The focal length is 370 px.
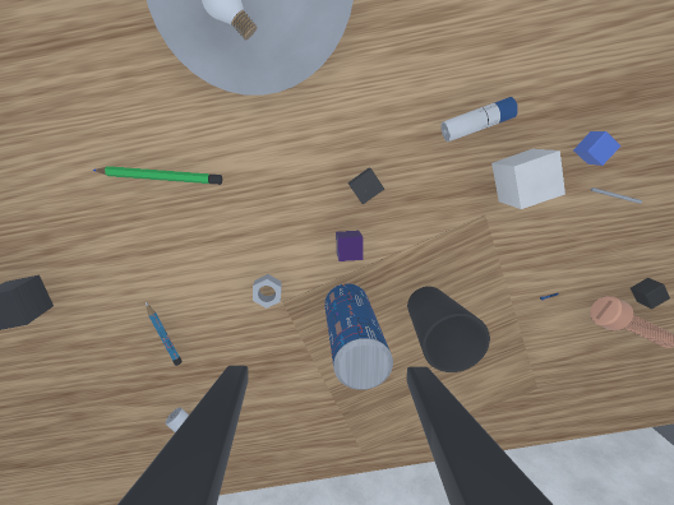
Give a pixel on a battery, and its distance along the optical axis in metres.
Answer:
(479, 119), 0.386 metres

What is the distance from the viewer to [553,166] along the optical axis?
0.383 metres

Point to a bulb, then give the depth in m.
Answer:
(226, 4), 0.321 m

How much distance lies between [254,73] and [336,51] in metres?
0.083

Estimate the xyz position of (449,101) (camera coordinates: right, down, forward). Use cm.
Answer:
(11.5, -15.6, 39.8)

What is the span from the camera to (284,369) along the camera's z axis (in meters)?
0.477

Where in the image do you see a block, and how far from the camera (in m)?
(349, 245), 0.406 m

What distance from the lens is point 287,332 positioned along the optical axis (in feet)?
1.513

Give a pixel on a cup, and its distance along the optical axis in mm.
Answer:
[451, 336], 432 mm

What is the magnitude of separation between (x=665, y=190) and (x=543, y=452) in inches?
23.90

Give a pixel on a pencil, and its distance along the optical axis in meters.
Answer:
(161, 175), 0.380 meters

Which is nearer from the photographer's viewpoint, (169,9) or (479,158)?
(169,9)

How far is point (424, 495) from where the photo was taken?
0.743 meters

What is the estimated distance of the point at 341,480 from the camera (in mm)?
795

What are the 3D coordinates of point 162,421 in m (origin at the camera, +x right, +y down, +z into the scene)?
(-0.237, 0.229, 0.484)

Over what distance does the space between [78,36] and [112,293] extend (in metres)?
0.269

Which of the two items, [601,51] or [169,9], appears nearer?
[169,9]

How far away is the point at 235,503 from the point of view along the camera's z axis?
2.526 feet

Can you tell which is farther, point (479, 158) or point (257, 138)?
point (479, 158)

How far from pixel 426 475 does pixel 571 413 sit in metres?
0.369

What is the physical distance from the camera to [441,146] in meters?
0.411

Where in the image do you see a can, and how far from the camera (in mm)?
(356, 338), 325 mm

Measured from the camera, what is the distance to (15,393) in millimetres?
451
